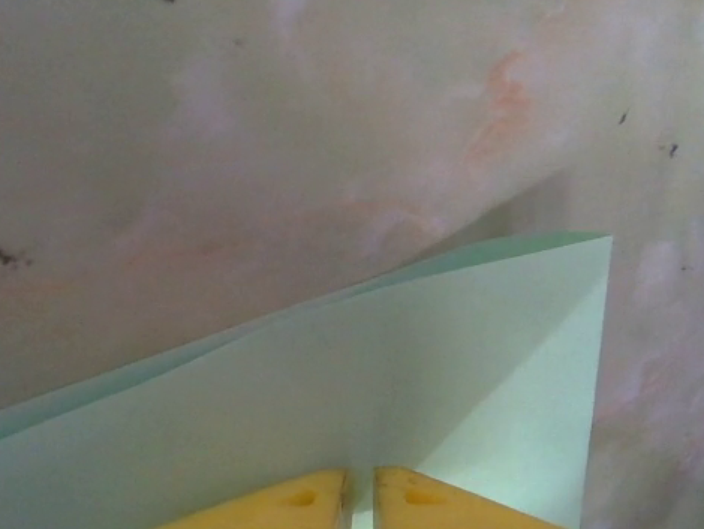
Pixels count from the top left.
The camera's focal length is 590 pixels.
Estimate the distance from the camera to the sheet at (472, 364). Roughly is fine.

0.10 meters or so.

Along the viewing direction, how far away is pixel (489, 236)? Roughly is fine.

It's about 0.09 meters away.

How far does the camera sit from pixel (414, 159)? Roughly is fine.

Approximately 0.08 meters.

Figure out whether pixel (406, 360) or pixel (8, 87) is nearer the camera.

It's pixel (8, 87).

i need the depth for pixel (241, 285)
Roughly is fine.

0.07 meters or so.

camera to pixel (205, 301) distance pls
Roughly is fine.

About 0.07 meters from the camera.

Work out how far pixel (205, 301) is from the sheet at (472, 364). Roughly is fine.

About 0.05 meters, straight-line.

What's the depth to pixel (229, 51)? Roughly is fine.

About 0.06 meters from the camera.

